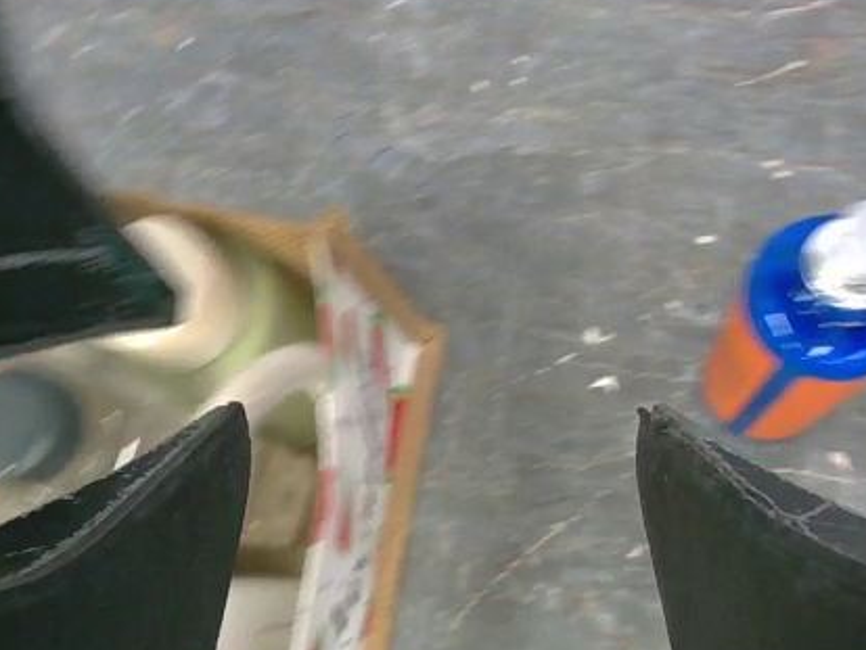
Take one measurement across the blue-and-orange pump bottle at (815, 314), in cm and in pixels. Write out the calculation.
True span ≈ 5.6 cm
Edges: (765, 242), (865, 387)
Apparent span = √((865 − 765)² + (387 − 242)²) = 176 px
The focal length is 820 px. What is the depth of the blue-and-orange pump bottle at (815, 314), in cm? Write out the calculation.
Distance = focal length × true span ÷ apparent span = 820 × 5.6 ÷ 176 = 26.1 cm
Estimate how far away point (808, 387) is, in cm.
27.7
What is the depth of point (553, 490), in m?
0.389
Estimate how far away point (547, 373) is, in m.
0.406
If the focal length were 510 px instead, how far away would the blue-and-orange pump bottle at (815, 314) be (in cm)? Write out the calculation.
Distance = focal length × true span ÷ apparent span = 510 × 5.6 ÷ 176 = 16.2 cm
